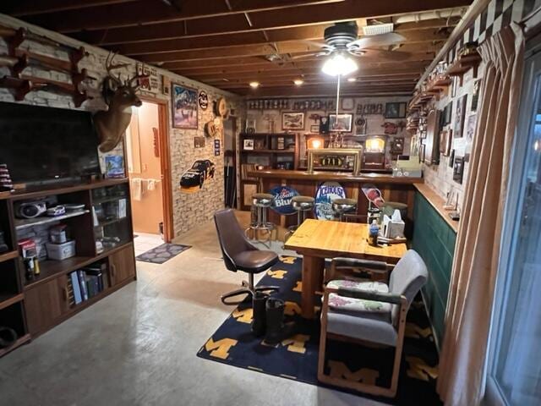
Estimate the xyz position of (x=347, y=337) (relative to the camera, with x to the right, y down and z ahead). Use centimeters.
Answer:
(60, 106, 248)

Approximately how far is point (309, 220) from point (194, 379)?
80.3 inches

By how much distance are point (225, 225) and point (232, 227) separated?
11 centimetres

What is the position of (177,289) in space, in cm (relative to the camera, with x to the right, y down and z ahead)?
(-102, 95, 347)

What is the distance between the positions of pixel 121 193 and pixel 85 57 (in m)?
1.48

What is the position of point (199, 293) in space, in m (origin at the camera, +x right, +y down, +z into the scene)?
(-0.76, 0.97, 3.37)

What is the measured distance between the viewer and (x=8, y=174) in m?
2.53

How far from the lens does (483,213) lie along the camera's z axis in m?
1.63

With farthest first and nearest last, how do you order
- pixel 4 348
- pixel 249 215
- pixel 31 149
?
pixel 249 215, pixel 31 149, pixel 4 348

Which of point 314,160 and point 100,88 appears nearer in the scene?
point 100,88

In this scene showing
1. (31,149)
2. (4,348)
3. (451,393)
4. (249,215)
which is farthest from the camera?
(249,215)

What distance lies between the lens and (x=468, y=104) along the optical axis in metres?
2.52

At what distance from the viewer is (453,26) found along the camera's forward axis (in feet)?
9.48

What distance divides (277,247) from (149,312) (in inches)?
91.9

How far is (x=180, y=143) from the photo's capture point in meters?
5.21

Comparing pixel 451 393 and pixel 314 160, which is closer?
pixel 451 393

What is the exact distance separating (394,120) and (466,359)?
5.97m

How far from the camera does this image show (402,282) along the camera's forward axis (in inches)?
81.2

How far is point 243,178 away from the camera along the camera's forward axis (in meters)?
7.55

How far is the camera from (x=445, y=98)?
138 inches

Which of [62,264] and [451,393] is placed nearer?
[451,393]

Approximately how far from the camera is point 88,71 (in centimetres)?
344

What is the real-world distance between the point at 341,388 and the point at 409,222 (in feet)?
10.3
